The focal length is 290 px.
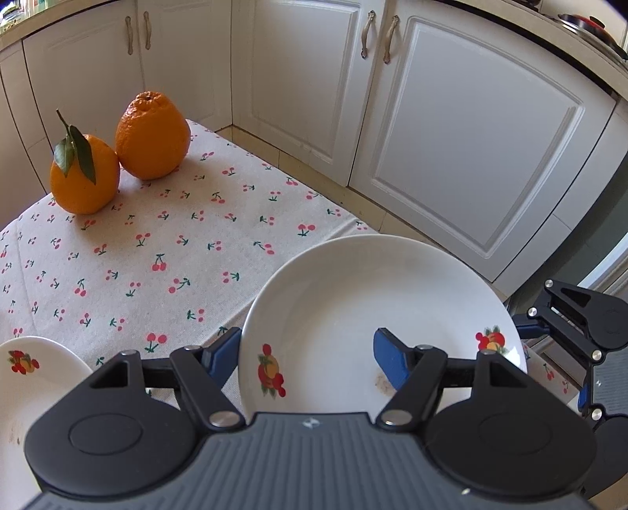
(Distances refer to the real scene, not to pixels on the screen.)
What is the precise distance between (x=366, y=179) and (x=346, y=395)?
84.9cm

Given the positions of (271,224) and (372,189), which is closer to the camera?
(271,224)

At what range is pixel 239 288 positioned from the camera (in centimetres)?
20.4

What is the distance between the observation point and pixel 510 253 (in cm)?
69.4

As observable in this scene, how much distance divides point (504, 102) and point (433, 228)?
0.450m

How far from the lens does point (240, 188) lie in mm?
270

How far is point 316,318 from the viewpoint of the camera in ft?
0.560

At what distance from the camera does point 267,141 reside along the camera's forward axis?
1.102m

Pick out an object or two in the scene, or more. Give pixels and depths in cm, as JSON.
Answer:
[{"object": "cloth-covered counter", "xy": [157, 243], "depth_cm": 22.0}]

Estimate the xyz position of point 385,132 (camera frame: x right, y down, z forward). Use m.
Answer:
(0.210, -0.370, 0.754)

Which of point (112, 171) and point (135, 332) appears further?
point (112, 171)

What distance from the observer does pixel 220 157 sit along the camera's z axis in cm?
29.7

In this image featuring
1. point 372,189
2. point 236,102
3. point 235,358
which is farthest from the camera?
point 236,102

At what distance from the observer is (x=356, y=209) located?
3.357 feet

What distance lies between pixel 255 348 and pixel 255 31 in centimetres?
107.7

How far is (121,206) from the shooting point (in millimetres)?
241

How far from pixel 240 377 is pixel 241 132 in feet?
4.117

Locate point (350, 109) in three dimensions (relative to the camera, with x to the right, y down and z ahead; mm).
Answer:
(115, -449, 766)
